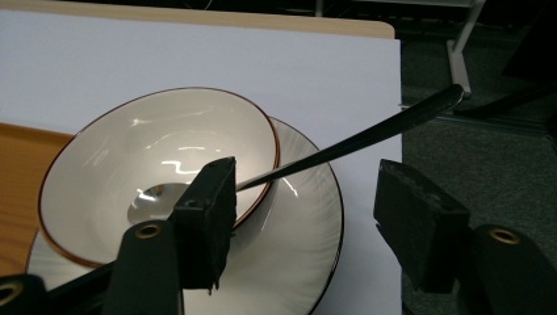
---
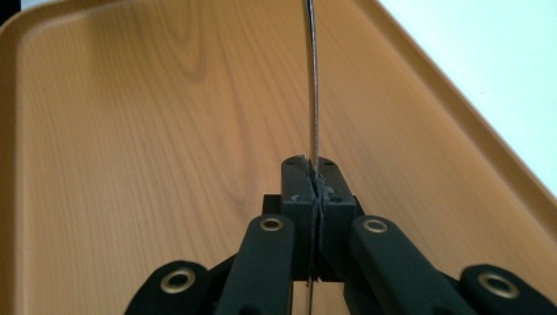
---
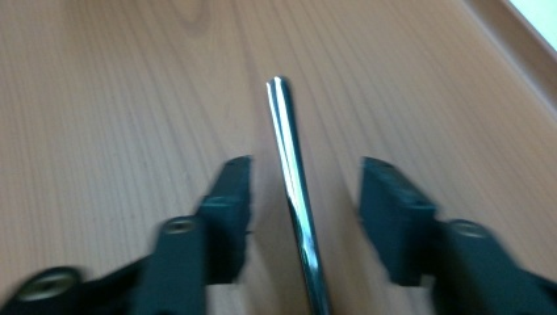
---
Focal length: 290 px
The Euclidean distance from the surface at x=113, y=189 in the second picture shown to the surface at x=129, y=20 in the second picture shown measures 145mm.
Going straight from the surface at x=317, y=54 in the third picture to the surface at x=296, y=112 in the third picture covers 35mm.
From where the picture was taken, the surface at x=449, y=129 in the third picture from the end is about 1234mm away.
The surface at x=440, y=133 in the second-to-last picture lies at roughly 172mm from the camera.
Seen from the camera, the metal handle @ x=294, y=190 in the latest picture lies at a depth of 120mm.
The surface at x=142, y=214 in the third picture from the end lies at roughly 173mm from the camera.
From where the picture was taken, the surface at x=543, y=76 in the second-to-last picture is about 193mm away.
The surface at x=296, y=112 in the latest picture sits 134mm from the camera.
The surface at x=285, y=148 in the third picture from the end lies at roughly 207mm from the camera.
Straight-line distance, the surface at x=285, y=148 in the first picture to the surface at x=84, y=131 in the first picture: 124mm.
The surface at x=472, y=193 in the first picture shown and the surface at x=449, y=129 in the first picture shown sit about 338mm from each other.
